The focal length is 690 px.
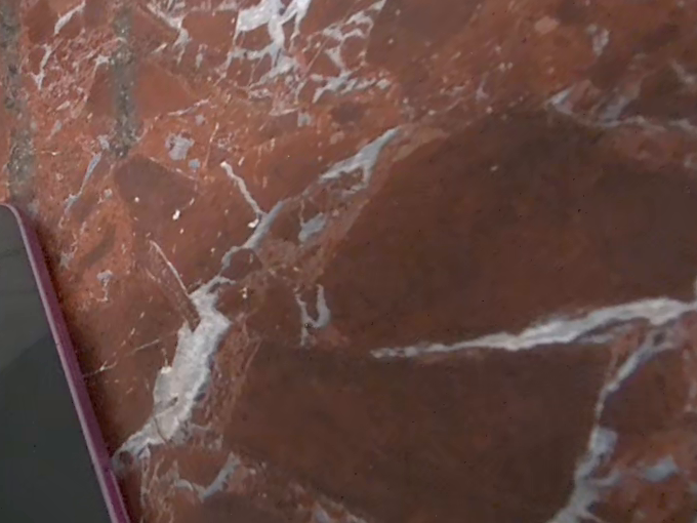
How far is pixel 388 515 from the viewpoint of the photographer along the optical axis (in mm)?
158

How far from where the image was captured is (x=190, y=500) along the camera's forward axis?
16.8 centimetres

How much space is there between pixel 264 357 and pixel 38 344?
0.210 feet

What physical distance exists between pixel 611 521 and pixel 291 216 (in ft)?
0.283

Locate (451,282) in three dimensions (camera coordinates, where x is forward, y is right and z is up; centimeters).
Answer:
(16.9, 2.0, -0.4)

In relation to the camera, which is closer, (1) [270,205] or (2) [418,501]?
(2) [418,501]

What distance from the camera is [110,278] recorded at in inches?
7.53

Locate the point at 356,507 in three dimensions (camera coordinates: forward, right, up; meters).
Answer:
(0.160, 0.000, -0.049)

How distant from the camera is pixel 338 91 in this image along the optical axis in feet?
0.619

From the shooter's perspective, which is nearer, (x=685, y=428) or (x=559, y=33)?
(x=685, y=428)

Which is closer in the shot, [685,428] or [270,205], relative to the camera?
[685,428]

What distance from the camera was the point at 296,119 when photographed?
0.190m

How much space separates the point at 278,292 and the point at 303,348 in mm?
15

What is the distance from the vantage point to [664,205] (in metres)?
0.164

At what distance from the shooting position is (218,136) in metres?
0.195

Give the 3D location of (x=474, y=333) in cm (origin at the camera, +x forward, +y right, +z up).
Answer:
(16.5, 2.3, -1.4)

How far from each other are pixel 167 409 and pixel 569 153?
107 mm

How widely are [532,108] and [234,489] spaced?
106mm

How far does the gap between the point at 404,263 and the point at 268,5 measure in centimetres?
8.3

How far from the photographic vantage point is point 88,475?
0.547 ft

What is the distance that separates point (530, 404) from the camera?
159 mm
